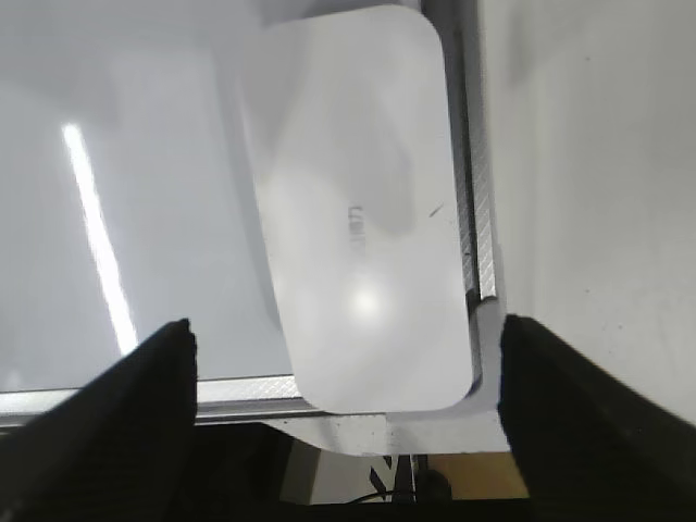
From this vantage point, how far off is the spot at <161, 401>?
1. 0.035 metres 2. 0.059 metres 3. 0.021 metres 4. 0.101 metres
4. 0.101 metres
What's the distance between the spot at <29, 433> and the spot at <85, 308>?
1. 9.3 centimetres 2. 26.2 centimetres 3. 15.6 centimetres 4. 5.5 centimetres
3. 15.6 centimetres
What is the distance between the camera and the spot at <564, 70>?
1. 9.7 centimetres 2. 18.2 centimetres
2. 18.2 centimetres
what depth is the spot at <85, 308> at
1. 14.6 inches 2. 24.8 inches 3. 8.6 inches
3. 8.6 inches
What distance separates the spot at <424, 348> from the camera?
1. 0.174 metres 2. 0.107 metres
1. 0.174 metres
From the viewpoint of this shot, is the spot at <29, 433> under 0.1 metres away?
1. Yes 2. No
1. Yes
